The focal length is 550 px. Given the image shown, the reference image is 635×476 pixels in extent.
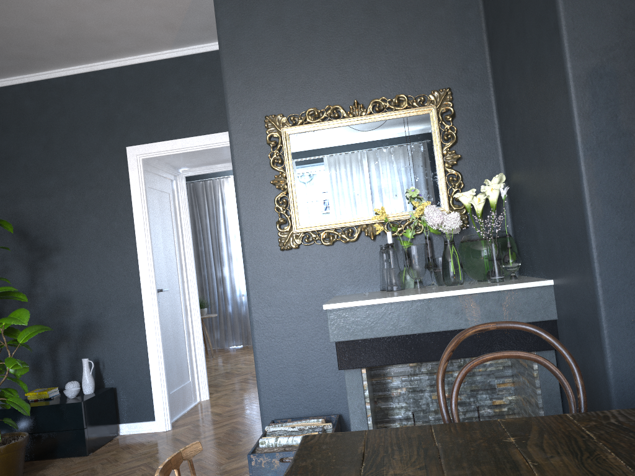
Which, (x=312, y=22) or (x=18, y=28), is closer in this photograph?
(x=312, y=22)

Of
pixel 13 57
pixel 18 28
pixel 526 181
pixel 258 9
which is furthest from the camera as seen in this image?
pixel 13 57

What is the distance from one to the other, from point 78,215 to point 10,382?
1.49 metres

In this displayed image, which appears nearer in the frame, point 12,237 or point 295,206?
point 295,206

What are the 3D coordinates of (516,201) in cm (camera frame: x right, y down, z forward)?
(101, -23, 280)

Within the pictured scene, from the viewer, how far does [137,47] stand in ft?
14.0

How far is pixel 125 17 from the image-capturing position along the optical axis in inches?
149

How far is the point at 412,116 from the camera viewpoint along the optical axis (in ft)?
9.90

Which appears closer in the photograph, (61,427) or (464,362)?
(464,362)

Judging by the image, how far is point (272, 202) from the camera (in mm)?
3128

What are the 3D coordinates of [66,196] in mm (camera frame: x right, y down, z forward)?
(-2054, -410, 4502)

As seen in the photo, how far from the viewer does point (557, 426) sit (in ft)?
4.05

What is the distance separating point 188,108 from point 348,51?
1.77 meters

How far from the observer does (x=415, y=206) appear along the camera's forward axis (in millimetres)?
2959

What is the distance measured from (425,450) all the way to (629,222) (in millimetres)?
1178

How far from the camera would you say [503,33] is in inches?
105

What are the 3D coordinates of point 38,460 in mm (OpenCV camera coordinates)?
(-2005, 1532, 3946)

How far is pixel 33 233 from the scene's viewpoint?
453cm

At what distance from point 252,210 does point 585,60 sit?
1855mm

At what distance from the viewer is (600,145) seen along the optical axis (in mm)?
1868

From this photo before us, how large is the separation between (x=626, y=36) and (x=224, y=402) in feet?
14.1

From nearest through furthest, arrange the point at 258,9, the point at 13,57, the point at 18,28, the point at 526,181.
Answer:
the point at 526,181, the point at 258,9, the point at 18,28, the point at 13,57

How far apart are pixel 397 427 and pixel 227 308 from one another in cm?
783
